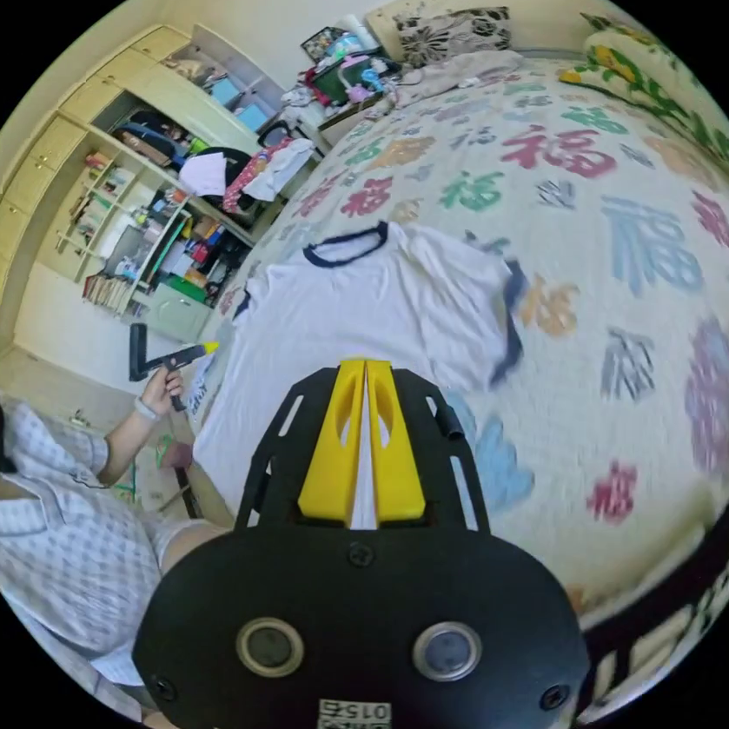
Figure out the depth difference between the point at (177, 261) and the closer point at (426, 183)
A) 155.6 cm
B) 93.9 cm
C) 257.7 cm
A
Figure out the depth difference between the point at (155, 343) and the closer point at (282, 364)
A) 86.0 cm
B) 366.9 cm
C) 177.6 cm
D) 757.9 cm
C
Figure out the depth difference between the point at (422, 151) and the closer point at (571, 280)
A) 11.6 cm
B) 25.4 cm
B
